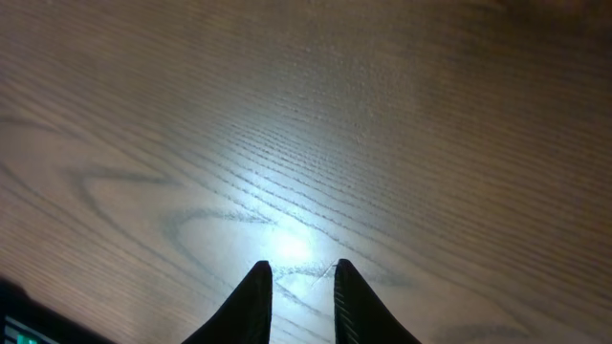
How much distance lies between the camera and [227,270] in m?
0.26

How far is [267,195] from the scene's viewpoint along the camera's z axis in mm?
231

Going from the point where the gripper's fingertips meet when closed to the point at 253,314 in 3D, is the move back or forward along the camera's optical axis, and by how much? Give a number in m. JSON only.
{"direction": "back", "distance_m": 0.030}

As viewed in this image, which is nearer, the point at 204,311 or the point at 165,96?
the point at 165,96

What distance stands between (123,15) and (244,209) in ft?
0.54

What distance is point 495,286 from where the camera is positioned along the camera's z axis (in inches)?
8.24

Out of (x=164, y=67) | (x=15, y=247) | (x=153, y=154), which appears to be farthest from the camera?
(x=15, y=247)

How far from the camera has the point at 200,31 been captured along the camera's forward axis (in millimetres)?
212

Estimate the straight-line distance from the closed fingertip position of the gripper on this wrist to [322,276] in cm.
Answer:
15.1

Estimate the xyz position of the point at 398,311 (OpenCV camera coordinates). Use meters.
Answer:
(0.071, 0.105, 0.231)

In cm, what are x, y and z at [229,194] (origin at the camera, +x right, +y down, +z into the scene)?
(-5.7, 1.8, 23.8)

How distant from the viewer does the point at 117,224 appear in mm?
271

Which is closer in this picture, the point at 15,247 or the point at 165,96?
the point at 165,96

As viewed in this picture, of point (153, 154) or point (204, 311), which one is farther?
point (204, 311)

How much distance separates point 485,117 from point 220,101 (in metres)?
0.17

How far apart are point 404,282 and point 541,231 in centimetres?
9.3

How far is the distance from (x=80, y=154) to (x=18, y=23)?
110mm

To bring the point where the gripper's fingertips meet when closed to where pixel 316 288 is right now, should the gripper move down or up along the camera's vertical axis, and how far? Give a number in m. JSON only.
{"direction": "down", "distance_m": 0.057}

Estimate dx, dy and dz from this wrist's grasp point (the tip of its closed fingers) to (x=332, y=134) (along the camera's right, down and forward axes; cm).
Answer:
(2.0, -5.9, 11.4)

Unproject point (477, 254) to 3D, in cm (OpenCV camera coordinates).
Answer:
(11.7, 5.6, 20.7)

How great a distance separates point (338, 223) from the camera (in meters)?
0.22

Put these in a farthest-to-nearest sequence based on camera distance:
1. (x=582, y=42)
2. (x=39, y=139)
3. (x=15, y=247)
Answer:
(x=15, y=247) > (x=39, y=139) > (x=582, y=42)

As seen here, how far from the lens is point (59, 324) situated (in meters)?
0.33

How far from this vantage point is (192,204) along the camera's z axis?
248 mm

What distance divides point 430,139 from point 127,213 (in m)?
0.25

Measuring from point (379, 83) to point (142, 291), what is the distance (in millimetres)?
273

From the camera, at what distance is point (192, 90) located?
0.734 ft
